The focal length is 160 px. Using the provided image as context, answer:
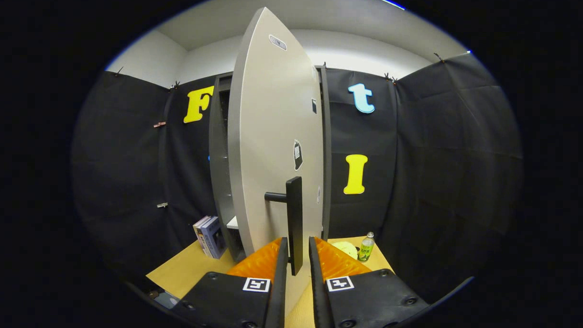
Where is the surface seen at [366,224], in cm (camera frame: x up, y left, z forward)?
(-54.9, -59.7, 106.0)

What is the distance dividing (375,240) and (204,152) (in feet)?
5.245

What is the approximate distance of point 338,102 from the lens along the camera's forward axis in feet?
3.253

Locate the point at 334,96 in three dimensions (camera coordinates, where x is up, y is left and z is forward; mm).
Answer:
(556, -298, 990)

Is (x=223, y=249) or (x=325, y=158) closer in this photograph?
(x=325, y=158)

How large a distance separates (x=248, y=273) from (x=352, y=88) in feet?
4.132

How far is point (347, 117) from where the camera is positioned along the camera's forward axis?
100.1cm

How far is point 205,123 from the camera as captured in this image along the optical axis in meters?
0.965

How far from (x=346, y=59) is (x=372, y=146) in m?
0.886

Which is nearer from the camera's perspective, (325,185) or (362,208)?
(325,185)

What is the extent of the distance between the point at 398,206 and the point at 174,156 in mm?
1753

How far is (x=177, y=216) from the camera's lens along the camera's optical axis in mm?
944

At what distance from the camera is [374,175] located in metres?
1.025

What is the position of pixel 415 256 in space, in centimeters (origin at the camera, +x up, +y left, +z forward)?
(-72.8, -86.4, 63.7)

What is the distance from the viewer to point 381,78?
961mm

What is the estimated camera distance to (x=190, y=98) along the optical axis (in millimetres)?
966

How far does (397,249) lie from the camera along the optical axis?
84.2 cm

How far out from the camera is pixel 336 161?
3.371ft

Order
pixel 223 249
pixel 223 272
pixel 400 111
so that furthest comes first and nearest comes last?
pixel 400 111, pixel 223 249, pixel 223 272

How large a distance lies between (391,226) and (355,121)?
97.9cm

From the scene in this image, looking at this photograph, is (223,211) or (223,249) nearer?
(223,211)

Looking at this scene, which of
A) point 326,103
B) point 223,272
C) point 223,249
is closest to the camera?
point 326,103

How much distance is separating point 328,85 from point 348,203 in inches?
39.21
